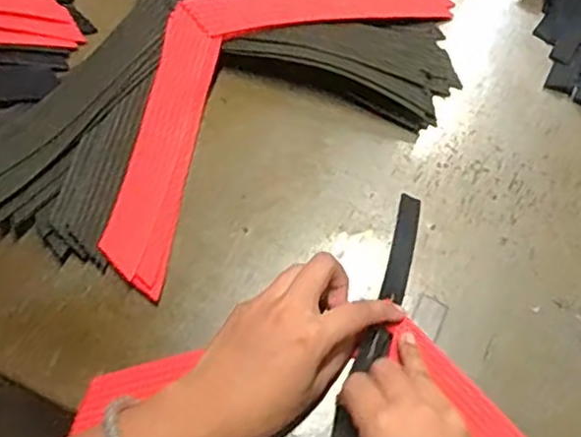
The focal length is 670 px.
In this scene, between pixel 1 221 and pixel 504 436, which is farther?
pixel 1 221

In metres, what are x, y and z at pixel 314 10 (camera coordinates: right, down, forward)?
(0.019, -0.164, 0.519)

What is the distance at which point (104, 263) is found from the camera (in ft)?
1.55

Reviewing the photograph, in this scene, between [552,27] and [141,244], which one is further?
[552,27]

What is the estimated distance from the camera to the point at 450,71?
52.5cm

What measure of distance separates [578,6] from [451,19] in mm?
97

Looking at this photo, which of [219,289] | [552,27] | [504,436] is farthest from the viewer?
[552,27]

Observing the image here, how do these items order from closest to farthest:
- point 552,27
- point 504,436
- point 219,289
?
point 504,436
point 219,289
point 552,27

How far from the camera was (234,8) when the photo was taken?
50.7 cm

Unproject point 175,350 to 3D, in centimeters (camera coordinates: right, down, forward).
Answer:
(-7.7, 8.8, 45.6)

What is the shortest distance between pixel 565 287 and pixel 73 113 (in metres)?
0.38

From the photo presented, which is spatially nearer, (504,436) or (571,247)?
(504,436)

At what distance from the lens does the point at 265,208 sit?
487 mm

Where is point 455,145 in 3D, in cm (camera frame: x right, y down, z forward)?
(12.5, -5.6, 50.3)

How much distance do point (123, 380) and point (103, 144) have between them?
0.17 metres

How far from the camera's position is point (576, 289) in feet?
1.51

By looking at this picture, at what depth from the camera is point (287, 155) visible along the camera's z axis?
50.3 centimetres

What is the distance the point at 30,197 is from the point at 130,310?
11.0 centimetres

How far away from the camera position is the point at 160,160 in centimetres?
49.3

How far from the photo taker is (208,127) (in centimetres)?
50.9

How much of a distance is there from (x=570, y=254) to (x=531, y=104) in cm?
12.2

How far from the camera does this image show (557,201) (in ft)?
1.58

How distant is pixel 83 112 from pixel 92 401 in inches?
8.21
